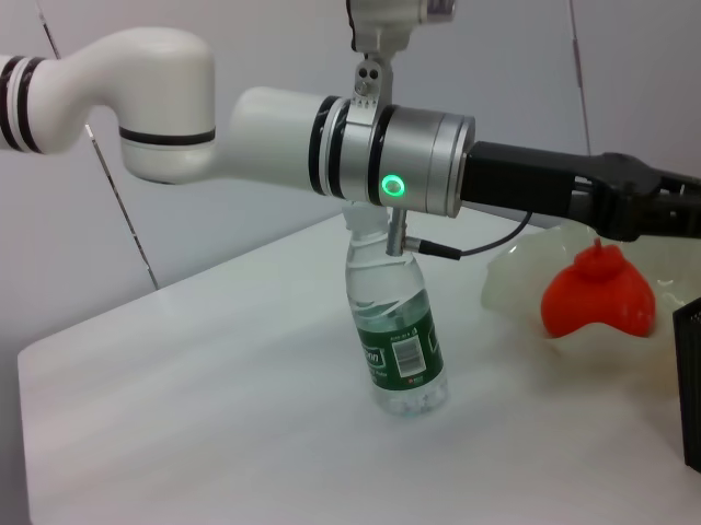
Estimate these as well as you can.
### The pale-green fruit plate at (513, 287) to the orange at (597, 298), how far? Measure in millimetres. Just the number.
87

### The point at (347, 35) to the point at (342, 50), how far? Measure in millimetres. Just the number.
23

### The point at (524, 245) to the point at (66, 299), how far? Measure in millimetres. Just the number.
614

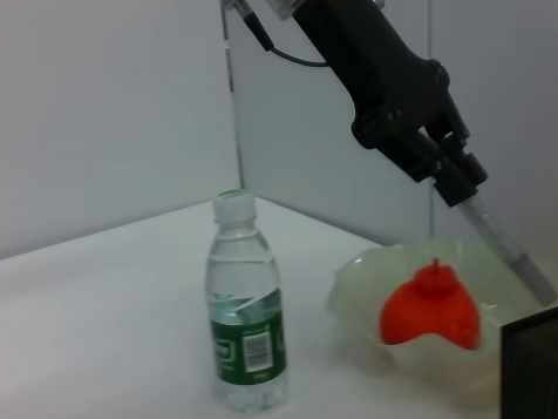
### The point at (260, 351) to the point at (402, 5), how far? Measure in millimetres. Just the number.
416

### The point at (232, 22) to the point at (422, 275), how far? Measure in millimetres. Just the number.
563

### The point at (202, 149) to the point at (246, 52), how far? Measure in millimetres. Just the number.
165

